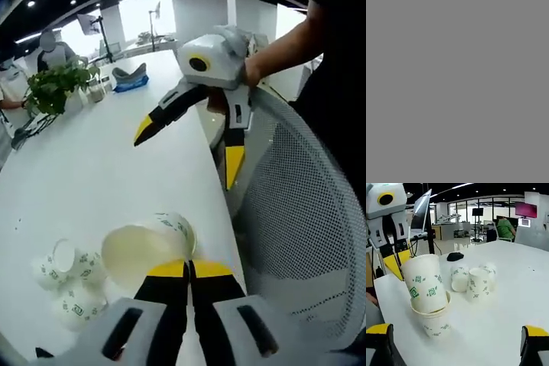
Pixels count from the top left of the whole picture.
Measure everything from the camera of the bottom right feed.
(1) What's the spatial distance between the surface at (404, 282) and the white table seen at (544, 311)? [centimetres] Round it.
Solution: about 50 centimetres
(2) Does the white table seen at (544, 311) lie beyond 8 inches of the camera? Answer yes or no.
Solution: yes
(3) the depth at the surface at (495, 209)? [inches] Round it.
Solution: about 177 inches
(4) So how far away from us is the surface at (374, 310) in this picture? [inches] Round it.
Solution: about 10 inches
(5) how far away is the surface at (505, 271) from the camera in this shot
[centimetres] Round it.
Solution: about 49 centimetres
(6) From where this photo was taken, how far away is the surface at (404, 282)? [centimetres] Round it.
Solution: about 43 centimetres
